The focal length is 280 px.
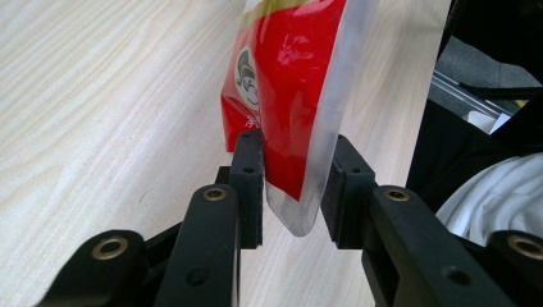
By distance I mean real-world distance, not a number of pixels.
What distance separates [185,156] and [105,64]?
10.3 centimetres

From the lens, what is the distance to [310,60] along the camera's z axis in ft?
0.232

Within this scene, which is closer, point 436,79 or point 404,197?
point 404,197

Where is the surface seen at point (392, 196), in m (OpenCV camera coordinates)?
(0.033, 0.012, 0.076)

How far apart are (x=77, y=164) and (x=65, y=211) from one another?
0.107 feet

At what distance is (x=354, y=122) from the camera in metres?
0.257

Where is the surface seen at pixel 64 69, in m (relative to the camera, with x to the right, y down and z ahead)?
(-0.161, -0.066, 0.215)

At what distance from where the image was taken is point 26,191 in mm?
177

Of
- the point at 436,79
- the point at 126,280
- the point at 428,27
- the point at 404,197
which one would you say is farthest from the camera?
the point at 436,79

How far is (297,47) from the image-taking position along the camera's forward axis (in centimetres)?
7.2

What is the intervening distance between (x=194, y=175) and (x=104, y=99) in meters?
0.093

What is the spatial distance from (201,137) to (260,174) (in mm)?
144

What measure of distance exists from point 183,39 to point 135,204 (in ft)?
0.500

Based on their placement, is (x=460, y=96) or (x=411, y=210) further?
(x=460, y=96)

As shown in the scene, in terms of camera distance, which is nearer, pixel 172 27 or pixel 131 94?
pixel 131 94

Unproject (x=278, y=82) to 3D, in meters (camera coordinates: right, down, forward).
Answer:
(0.002, -0.020, 0.077)

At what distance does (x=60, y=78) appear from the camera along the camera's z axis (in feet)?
0.693

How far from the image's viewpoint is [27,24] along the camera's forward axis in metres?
0.223

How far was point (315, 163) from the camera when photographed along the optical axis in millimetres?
80

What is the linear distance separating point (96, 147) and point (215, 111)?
0.296 ft

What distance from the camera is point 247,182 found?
8.1 cm

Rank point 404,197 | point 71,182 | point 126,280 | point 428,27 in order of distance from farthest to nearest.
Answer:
point 428,27
point 71,182
point 404,197
point 126,280

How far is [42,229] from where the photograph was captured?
171mm
